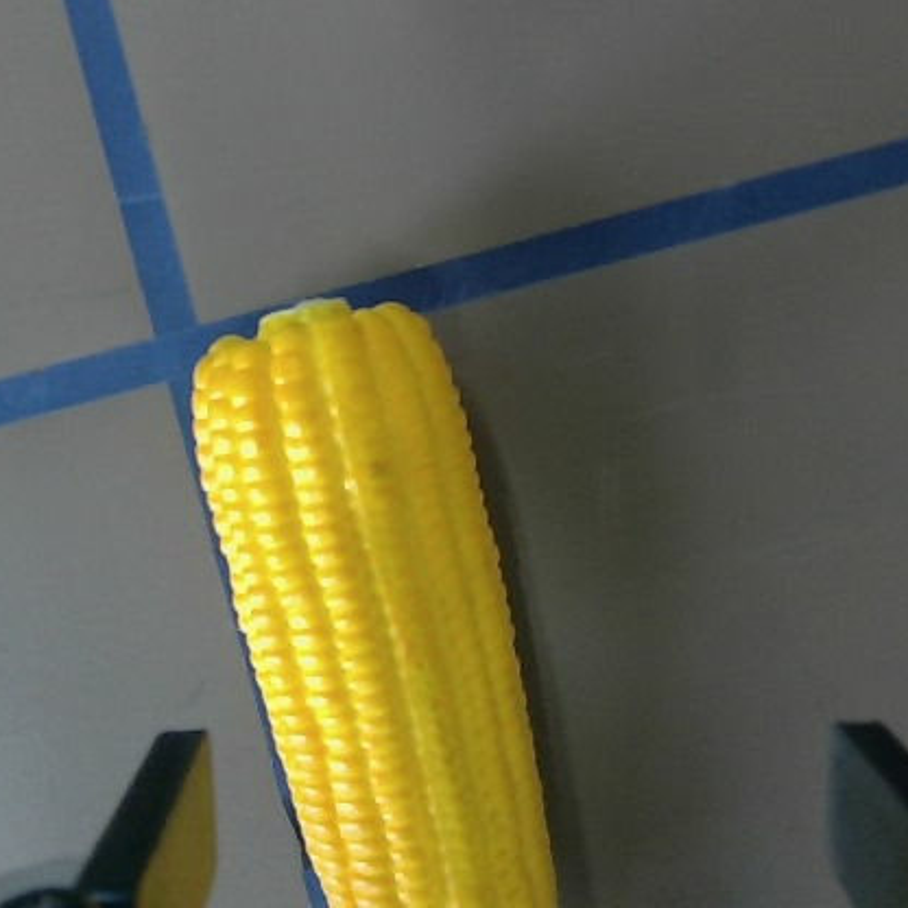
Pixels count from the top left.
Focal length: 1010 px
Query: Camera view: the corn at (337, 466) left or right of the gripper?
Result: Pretty sure it's left.
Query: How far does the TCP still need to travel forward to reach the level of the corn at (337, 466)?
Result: Roughly 2.2 centimeters.
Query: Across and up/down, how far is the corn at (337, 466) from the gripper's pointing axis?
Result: You'd move 2.9 centimeters left and 4.2 centimeters up.
